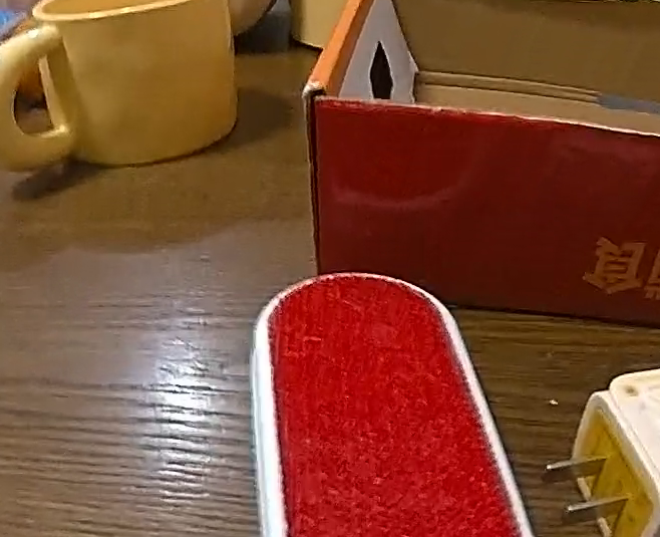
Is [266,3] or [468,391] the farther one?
[266,3]

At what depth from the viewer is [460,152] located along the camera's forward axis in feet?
0.687

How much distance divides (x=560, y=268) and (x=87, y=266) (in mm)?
168

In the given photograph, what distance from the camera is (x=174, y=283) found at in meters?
0.260

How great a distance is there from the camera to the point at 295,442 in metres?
0.157

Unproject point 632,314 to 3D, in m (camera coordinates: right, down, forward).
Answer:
(0.099, 0.012, 0.233)

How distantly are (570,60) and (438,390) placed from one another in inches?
11.79

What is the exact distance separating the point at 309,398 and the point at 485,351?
79mm

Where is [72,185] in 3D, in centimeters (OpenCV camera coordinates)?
(-11.7, -4.1, 33.0)

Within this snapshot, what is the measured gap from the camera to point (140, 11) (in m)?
0.305

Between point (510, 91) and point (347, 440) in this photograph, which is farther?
point (510, 91)

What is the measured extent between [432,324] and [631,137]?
0.257 ft

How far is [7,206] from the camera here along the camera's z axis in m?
0.319

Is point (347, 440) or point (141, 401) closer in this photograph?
point (347, 440)

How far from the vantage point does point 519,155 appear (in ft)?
0.679

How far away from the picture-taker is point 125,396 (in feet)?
0.695

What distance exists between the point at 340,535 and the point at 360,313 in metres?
0.070

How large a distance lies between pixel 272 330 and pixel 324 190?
53 mm

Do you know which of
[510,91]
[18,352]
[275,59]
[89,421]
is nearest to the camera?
[89,421]

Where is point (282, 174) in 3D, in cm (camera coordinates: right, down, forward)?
(-2.1, -4.2, 33.1)

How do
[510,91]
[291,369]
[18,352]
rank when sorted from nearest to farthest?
[291,369], [18,352], [510,91]

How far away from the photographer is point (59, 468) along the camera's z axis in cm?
18.8

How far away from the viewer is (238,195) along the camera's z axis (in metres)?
0.314
